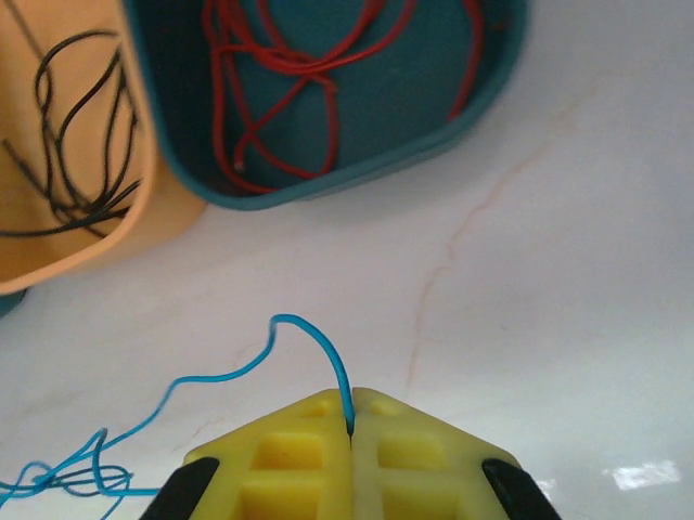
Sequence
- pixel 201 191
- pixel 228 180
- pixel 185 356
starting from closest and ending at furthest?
pixel 201 191, pixel 228 180, pixel 185 356

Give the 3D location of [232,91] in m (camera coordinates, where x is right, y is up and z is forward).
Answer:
(-0.065, 0.098, 0.247)

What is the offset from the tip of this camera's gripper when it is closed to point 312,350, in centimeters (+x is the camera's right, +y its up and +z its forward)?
(-1.9, -1.8, 14.8)

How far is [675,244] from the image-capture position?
0.187m

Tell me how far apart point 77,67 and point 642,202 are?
0.349m

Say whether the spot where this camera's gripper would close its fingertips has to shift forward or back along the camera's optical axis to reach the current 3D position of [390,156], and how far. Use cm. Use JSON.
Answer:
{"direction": "forward", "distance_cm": 6.7}

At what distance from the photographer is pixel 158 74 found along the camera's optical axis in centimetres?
20.0

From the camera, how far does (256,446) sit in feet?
0.226

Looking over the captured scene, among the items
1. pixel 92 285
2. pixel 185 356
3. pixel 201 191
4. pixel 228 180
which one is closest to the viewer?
pixel 201 191

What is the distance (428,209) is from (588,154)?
0.254ft

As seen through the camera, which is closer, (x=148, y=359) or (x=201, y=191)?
(x=201, y=191)

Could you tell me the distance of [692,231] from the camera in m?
0.185

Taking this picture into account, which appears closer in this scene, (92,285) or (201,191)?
(201,191)

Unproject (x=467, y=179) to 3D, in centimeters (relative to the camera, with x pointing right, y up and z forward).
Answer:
(6.2, 4.1, 21.4)

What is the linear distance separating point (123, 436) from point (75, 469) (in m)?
0.053

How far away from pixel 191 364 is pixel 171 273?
0.059 m

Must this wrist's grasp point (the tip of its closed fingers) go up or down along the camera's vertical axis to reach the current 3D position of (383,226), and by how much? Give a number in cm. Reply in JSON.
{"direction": "up", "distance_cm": 5.1}

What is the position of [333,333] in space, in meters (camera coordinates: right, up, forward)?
(-0.006, -0.041, 0.238)

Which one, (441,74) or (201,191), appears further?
(441,74)

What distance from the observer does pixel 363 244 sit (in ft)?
0.759

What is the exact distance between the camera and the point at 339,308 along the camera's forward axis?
236 millimetres

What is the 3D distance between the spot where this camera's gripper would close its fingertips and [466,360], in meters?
0.137

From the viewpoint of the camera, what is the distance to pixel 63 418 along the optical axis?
30.3cm

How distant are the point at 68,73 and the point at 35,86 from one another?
2.3cm

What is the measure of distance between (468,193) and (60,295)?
28.6cm

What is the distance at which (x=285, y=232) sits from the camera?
0.246 m

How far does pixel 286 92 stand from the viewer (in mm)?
241
